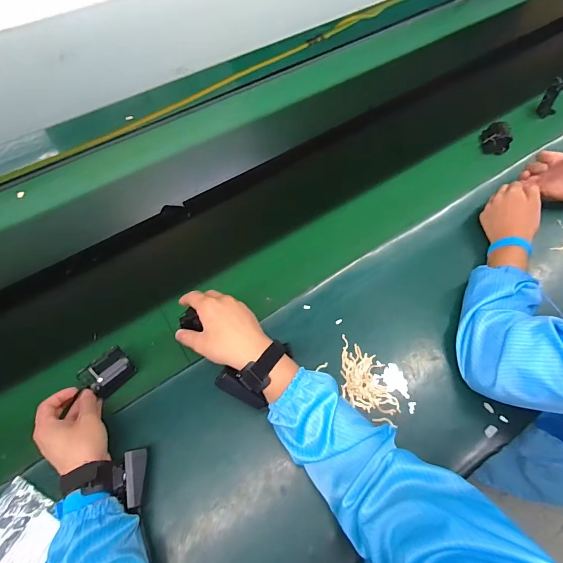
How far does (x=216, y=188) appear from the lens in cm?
74.2

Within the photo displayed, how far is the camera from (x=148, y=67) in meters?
0.512

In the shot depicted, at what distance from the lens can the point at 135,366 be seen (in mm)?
546

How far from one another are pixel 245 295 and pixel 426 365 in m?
0.335

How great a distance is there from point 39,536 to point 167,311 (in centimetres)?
34.0

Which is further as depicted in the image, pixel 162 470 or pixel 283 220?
pixel 283 220

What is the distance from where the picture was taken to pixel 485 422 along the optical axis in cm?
49.4

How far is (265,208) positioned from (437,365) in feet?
1.557

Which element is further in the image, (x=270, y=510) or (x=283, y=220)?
(x=283, y=220)

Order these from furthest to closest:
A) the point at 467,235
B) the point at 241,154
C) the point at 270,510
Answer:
the point at 241,154, the point at 467,235, the point at 270,510

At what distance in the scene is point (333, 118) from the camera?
1035 millimetres

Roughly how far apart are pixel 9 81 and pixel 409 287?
0.596 meters

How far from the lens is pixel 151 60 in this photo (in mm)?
516

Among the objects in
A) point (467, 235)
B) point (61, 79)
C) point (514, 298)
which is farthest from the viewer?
point (467, 235)

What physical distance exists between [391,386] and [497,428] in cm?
15.5

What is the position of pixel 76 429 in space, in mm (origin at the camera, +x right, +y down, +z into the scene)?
(-270, 195, 447)

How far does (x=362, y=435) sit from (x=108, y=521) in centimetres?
31.1

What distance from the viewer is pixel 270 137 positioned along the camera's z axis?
1.015 meters

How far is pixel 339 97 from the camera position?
1010 millimetres

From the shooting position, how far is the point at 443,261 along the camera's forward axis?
61.5 centimetres

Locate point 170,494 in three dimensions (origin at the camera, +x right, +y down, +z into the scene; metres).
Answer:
(-0.150, 0.287, 0.457)

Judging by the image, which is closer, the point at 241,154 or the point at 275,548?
the point at 275,548

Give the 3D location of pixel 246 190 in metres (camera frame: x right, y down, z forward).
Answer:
(-0.078, -0.202, 0.758)
